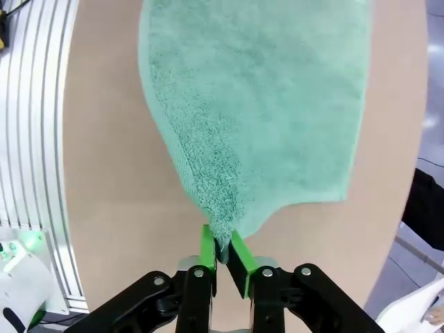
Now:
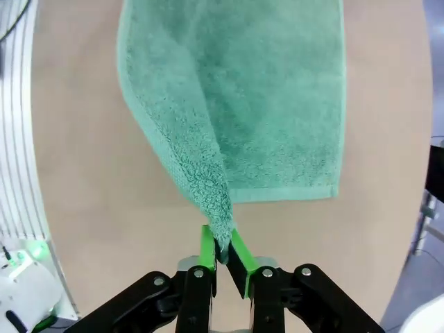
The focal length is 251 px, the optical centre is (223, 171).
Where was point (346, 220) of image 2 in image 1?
[345, 224]
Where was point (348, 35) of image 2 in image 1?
[367, 69]
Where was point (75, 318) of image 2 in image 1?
[67, 313]
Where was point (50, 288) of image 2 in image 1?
[44, 282]
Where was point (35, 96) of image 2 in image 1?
[69, 80]
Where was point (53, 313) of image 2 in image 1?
[43, 307]
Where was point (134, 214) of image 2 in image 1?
[167, 211]
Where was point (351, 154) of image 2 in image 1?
[356, 168]
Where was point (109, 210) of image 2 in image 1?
[142, 205]
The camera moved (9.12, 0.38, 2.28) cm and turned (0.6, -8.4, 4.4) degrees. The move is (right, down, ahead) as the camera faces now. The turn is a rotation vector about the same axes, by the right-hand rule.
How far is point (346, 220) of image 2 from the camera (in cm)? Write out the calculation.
Same point in image 1: (345, 224)
Lens distortion: too large to triangulate
Depth by eye ≈ 32.6 cm
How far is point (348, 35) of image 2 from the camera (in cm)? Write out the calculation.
Same point in image 1: (367, 69)
Lens distortion: too large to triangulate
Depth by eye ≈ 26.6 cm
